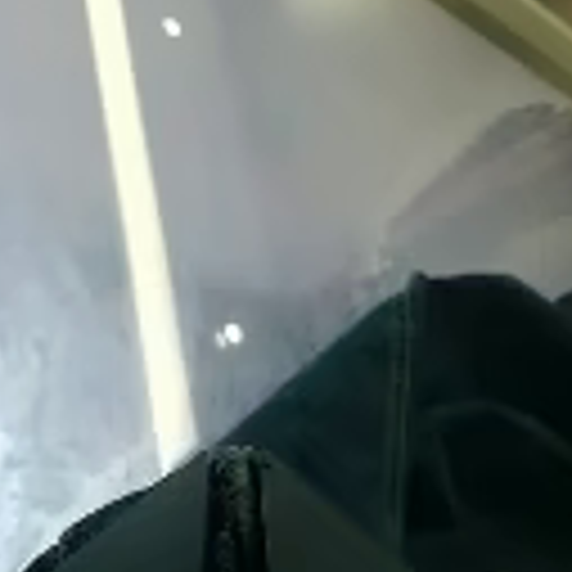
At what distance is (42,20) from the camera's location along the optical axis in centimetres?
54.5

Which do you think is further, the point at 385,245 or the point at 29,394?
the point at 385,245

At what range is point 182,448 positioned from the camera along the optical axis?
19.35 inches

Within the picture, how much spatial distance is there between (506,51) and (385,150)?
0.414m

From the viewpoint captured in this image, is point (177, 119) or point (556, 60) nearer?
point (177, 119)

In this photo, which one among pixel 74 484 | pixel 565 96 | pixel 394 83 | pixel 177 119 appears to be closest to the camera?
pixel 74 484

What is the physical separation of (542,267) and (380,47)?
244 mm

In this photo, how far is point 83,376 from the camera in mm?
460

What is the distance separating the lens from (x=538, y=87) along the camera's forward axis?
1190 millimetres

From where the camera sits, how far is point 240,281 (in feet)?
1.921

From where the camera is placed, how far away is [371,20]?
0.896m

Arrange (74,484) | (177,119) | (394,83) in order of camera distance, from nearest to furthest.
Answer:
(74,484)
(177,119)
(394,83)

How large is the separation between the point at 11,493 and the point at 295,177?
33.4 centimetres

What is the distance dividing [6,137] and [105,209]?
0.061 m

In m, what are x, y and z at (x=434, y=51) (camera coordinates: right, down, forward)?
(0.132, -0.209, 0.984)

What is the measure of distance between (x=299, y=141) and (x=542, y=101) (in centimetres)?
55.4

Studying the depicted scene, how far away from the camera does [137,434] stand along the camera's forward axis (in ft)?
1.547

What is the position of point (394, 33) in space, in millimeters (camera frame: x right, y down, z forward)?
(90, -212, 924)

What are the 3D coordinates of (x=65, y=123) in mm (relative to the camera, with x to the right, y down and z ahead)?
(-108, -79, 524)

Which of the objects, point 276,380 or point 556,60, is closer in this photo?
point 276,380

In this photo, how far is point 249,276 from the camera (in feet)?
1.951

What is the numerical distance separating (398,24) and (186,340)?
20.00 inches

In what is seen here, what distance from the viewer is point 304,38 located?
0.781 meters
